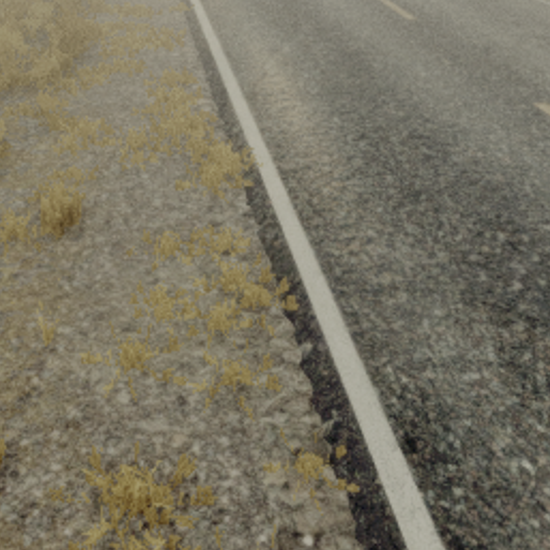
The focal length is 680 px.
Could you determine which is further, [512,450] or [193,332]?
[193,332]

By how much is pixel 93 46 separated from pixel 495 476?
906cm

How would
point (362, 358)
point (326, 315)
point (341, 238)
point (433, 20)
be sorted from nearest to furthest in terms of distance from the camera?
point (362, 358) → point (326, 315) → point (341, 238) → point (433, 20)

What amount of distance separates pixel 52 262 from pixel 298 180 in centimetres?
249

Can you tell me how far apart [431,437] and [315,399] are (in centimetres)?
73

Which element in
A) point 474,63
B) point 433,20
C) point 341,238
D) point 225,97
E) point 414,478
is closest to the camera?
point 414,478

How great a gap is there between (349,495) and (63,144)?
5.09m

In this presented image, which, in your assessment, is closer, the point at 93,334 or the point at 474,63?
the point at 93,334

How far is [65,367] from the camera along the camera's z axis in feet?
15.0

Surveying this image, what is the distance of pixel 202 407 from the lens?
4403 mm

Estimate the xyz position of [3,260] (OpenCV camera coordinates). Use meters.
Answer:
(-2.26, -0.14, 5.49)

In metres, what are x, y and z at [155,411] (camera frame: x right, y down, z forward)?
(-0.76, 0.82, 4.34)

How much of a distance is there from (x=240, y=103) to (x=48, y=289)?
405 cm

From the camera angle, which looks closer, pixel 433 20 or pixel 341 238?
pixel 341 238

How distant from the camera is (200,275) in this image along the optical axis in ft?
18.2

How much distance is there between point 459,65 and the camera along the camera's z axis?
31.9 ft

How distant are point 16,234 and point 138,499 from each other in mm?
2967

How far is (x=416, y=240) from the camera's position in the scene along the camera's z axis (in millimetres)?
5819

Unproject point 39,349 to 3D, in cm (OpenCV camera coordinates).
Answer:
(-163, 49, 468)

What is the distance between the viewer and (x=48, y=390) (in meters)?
4.39

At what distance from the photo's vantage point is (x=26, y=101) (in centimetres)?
790

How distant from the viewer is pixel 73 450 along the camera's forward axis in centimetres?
404

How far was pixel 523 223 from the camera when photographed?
6102 millimetres
